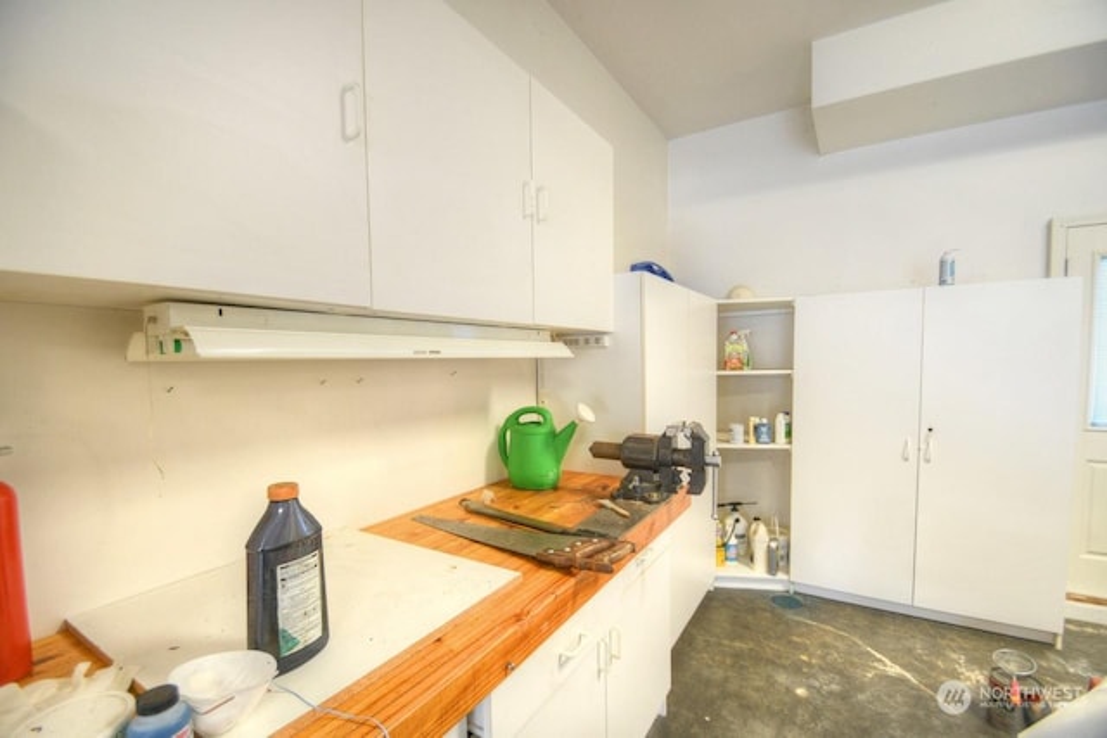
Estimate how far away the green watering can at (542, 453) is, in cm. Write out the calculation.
Opposite edges: (537, 405), (537, 491)
Actual size ~ 30.2 cm
Apparent size = 491 - 405 = 86 px
Focal length ~ 450 px
Depth = focal length * actual size / apparent size = 450 * 30.2 / 86 = 158.0 cm
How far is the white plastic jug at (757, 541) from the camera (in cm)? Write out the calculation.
Opposite edges: (758, 516), (758, 572)
Actual size ~ 34.3 cm
Apparent size = 572 - 516 = 56 px
Depth = focal length * actual size / apparent size = 450 * 34.3 / 56 = 275.6 cm
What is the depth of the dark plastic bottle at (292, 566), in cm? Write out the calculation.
Opposite edges: (285, 482), (289, 672)
Actual size ~ 27.7 cm
Apparent size = sqrt((289 - 285)**2 + (672 - 482)**2) = 190 px
Depth = focal length * actual size / apparent size = 450 * 27.7 / 190 = 65.6 cm
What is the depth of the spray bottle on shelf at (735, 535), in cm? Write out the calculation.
Opposite edges: (732, 501), (737, 561)
Actual size ~ 39.0 cm
Apparent size = sqrt((737 - 732)**2 + (561 - 501)**2) = 60 px
Depth = focal length * actual size / apparent size = 450 * 39.0 / 60 = 292.5 cm
